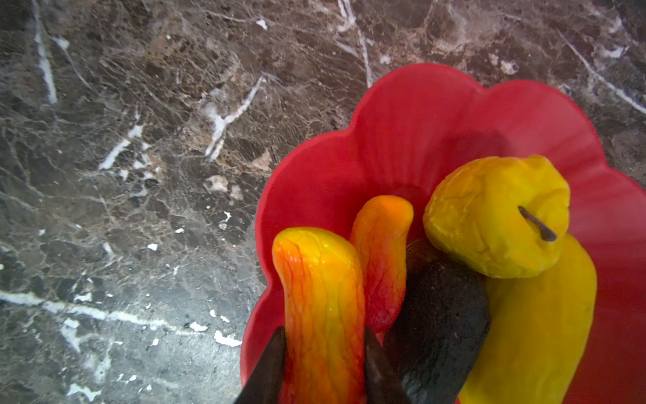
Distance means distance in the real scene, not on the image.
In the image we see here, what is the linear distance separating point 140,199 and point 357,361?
169mm

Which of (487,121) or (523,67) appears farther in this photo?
(523,67)

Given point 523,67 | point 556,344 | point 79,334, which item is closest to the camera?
point 556,344

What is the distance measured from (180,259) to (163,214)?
32 mm

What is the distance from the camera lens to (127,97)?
0.162 m

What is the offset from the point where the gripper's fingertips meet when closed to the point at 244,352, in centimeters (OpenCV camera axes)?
(-3.4, 1.3, 1.0)

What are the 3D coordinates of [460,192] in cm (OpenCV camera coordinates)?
(8.1, -0.8, 13.3)

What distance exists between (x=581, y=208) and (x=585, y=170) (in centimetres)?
2.5

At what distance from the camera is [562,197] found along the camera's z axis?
12.0 centimetres

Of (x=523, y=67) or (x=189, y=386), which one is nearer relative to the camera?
(x=189, y=386)

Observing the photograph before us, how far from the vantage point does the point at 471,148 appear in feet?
0.539

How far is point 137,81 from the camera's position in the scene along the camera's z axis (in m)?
0.164

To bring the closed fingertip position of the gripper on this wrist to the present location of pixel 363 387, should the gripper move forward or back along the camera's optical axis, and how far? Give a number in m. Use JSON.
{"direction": "back", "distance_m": 0.033}

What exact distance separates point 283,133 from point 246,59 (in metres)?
0.060

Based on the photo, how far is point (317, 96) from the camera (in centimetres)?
17.6

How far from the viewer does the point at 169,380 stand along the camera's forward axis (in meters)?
0.149

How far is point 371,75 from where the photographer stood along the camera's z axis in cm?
18.2

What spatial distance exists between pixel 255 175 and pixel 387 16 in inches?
6.44

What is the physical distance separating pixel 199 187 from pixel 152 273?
2.45 inches

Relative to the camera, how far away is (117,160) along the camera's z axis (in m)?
0.158

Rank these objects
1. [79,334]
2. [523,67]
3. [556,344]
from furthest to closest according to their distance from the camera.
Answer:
[523,67]
[79,334]
[556,344]

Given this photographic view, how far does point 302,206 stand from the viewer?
0.433 feet

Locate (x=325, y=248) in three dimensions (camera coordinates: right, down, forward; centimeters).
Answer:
(0.2, 1.4, 8.1)

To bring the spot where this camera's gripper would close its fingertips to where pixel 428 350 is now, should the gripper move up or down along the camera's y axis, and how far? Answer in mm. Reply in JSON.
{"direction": "down", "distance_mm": 26}

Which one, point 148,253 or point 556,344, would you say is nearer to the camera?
point 556,344

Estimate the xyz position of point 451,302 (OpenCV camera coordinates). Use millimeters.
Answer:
(74, 51, 129)

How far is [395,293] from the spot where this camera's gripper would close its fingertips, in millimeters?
60
